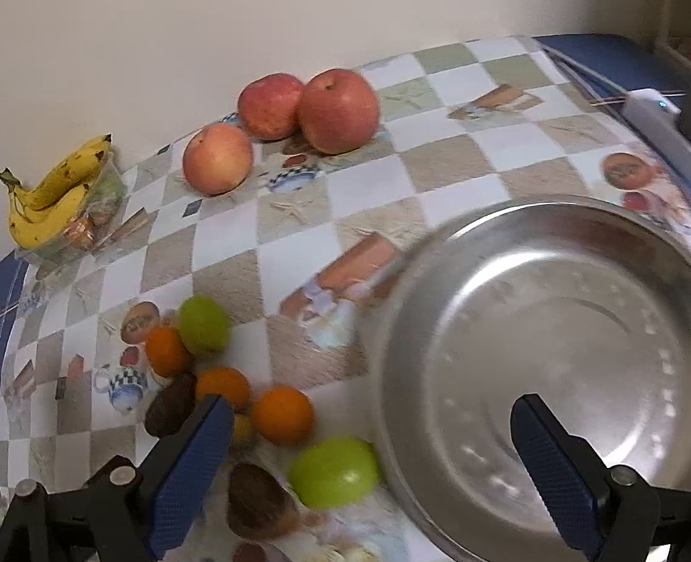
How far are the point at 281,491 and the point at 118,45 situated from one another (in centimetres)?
49.6

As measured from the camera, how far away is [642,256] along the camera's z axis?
199mm

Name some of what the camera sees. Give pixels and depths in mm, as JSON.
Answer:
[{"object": "round steel bowl", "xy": [562, 383], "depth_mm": 192}, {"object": "checked worktop", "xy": [433, 162], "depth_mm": 296}]

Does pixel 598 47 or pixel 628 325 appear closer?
pixel 628 325

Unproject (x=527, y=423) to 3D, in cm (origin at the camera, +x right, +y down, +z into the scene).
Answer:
(5.2, 4.1, 9.4)

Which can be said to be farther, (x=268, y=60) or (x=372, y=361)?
(x=268, y=60)

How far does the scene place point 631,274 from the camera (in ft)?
0.671

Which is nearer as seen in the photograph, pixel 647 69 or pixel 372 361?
pixel 372 361

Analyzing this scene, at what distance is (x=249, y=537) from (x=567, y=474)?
20.6 centimetres

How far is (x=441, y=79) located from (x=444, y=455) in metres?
0.370

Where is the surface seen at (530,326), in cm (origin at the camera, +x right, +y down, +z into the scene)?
(11.5, 2.8, 21.5)

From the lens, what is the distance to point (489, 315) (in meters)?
0.226

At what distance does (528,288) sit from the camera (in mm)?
226

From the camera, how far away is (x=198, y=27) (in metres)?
0.346

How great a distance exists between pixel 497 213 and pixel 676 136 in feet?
0.707

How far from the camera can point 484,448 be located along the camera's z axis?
0.613 ft

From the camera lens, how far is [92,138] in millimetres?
420

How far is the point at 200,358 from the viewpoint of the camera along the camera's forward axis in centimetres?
27.0
